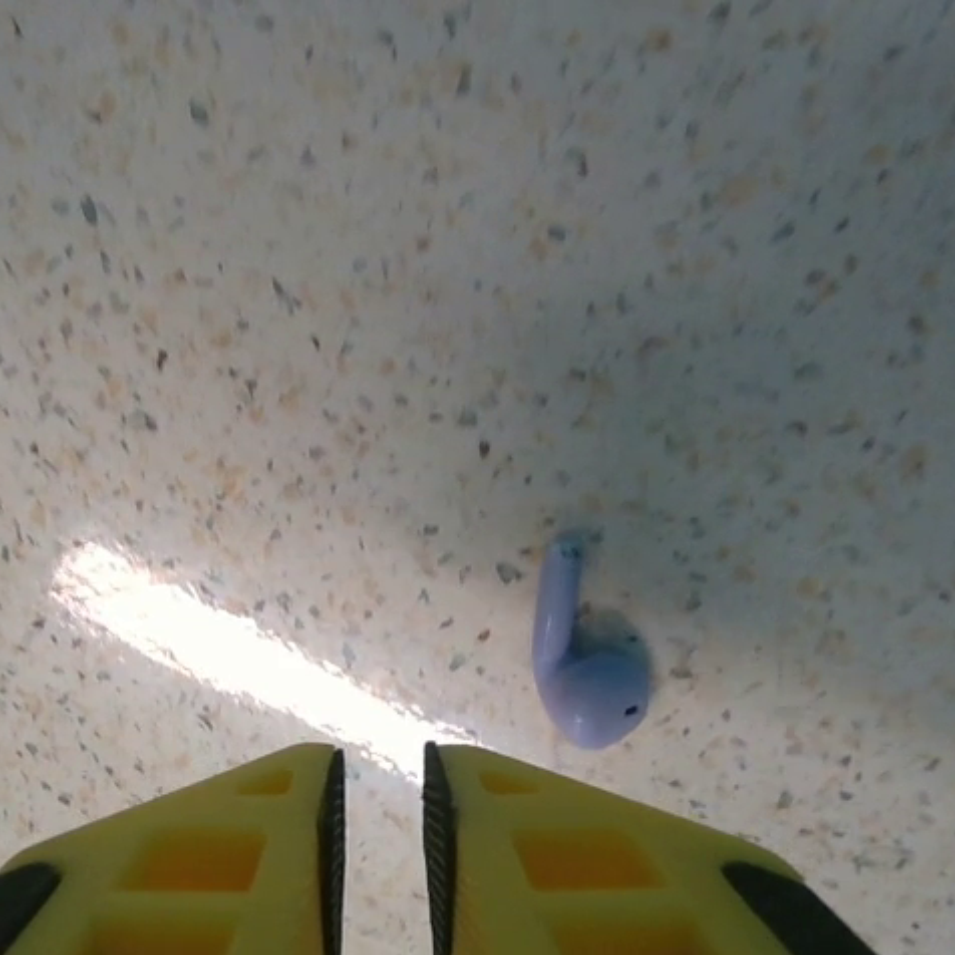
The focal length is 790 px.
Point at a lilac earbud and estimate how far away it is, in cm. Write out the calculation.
Location: (594, 681)
Edge pixels: (540, 578), (624, 738)
Span in pixels = √((624 − 540)² + (738 − 578)²) = 181 px
True span ≈ 2.9 cm
Depth = focal length × true span / span in pixels = 790 × 2.9 / 181 = 12.7 cm
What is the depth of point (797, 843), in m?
0.126
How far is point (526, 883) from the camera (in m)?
0.060
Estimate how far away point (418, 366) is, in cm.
13.0
